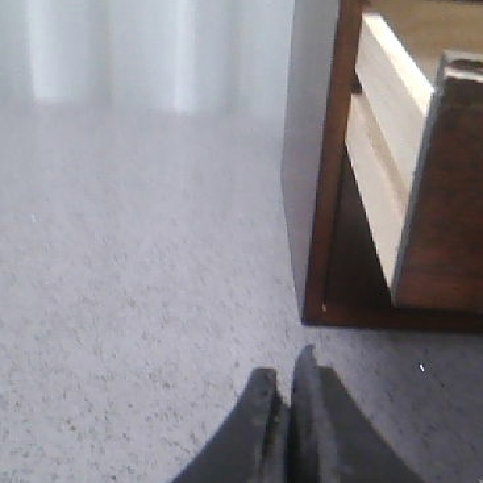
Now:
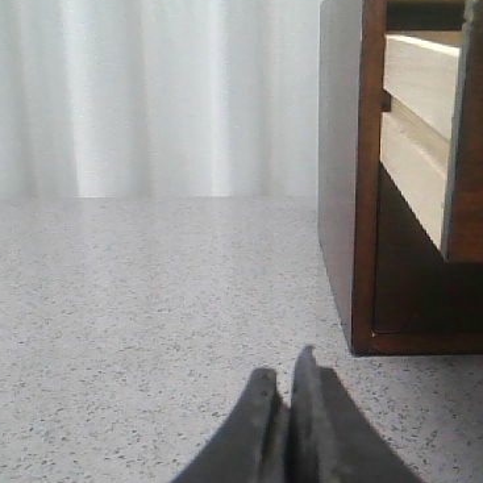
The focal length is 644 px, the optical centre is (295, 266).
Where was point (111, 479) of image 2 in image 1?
[62, 453]
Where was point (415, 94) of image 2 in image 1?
[383, 109]
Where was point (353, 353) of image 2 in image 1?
[303, 322]
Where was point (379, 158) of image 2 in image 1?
[344, 140]
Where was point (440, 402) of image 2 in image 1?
[380, 382]
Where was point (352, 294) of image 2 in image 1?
[307, 268]
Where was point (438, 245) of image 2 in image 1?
[389, 283]
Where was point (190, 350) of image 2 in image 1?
[144, 308]
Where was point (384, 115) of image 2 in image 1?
[354, 99]
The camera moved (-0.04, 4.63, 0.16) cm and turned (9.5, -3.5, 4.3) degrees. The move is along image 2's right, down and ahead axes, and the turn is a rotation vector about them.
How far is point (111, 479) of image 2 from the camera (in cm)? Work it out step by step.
In image 1: (62, 453)
Lens distortion: small
With the camera's turn undone = (62, 453) rotated by (-9.5, 3.5, -4.3) degrees = (111, 587)
Parallax in y = 587 - 479 = 108 px
Pixels from centre = 587 - 266 = 321 px
Depth = (focal length * move down - pixels from centre * move ahead) / parallax = (644 * 4.63 - 321 * 0.16) / 108 = (2981.72 - 51.36) / 108 = 2930.36 / 108 = 27.1 cm
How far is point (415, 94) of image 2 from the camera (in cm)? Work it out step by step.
In image 1: (383, 109)
Lens distortion: small
With the camera's turn undone = (383, 109) rotated by (-9.5, 3.5, -4.3) degrees = (413, 210)
Parallax in y = 210 - 94 = 116 px
Pixels from centre = 210 - 266 = -56 px
Depth = (focal length * move down - pixels from centre * move ahead) / parallax = (644 * 4.63 - (-56) * 0.16) / 116 = (2981.72 - (-8.96)) / 116 = 2990.68 / 116 = 25.8 cm
